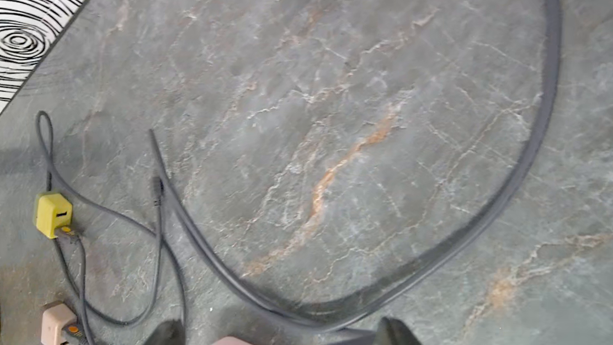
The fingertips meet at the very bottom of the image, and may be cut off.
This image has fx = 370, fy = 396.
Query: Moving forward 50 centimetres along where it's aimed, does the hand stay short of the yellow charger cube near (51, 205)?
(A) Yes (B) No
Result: B
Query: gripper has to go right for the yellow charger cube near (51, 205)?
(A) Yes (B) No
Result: B
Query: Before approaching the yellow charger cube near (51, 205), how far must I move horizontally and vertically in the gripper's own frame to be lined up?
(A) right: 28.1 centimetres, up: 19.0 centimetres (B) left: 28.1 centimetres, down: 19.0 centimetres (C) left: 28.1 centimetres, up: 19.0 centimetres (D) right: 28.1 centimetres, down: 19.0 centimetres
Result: B
